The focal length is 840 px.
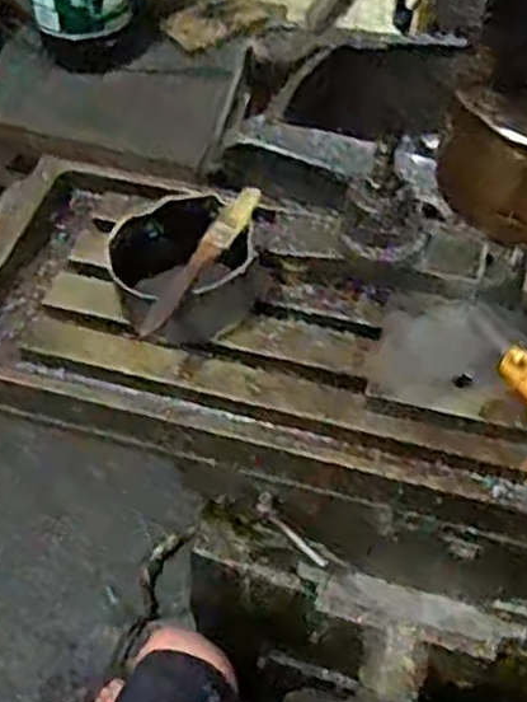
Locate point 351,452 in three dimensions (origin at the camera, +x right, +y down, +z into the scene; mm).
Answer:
(62, 73, 594)

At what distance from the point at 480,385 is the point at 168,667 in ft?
1.206

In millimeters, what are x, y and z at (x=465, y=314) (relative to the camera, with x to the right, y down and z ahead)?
(144, -24, 608)

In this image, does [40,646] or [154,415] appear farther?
[40,646]

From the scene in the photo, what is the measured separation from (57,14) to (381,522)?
3.979 feet

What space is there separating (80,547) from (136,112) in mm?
783

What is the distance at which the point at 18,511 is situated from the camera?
4.776 feet

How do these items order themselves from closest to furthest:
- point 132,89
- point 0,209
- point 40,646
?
point 0,209 < point 40,646 < point 132,89

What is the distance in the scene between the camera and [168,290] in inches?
23.42

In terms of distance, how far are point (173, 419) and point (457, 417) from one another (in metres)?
0.204

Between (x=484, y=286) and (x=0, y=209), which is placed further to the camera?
(x=0, y=209)

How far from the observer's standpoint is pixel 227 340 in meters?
0.638

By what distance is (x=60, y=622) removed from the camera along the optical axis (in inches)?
54.74

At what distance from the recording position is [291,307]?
2.194ft

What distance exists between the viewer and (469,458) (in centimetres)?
57.6

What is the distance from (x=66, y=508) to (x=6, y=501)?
10.6 cm

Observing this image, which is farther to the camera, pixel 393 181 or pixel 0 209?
pixel 0 209

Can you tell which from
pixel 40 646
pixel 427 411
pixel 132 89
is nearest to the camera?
pixel 427 411

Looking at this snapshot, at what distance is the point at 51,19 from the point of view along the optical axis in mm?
1510

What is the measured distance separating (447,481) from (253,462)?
14.2 cm

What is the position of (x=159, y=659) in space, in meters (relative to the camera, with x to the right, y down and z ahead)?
(-0.092, 0.272, 0.720)

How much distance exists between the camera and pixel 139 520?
4.756 ft

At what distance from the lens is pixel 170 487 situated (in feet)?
4.789
